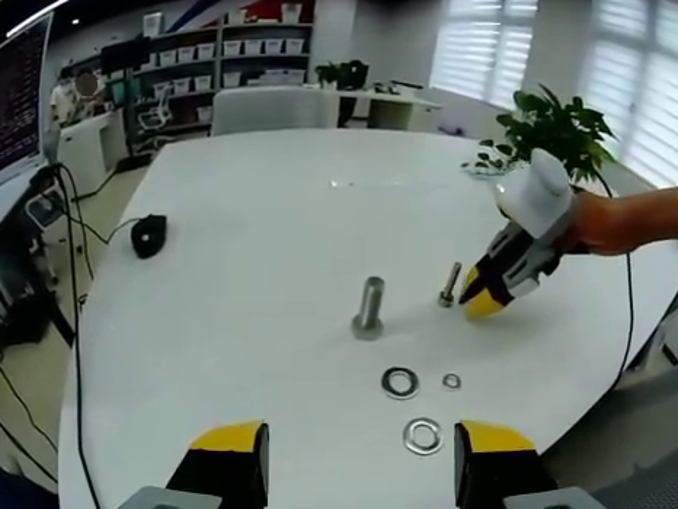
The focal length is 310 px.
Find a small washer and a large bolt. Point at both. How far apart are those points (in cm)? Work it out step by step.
Small washer: pixel (390, 373), depth ≈ 29.3 cm
Large bolt: pixel (364, 325), depth ≈ 31.7 cm
Difference in the image plane ≈ 5.2 cm
Depth difference = 31.7 − 29.3 = 2.4 cm
Straight-line distance = √(difference in the image plane² + depth difference²) = √(5.2² + 2.4²) = 5.7 cm
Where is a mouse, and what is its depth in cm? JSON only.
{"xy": [149, 234], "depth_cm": 38.0}
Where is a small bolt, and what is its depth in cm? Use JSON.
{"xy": [445, 298], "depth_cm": 37.5}
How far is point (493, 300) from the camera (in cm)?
31.6
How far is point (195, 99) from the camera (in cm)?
308.1
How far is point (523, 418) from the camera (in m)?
0.261
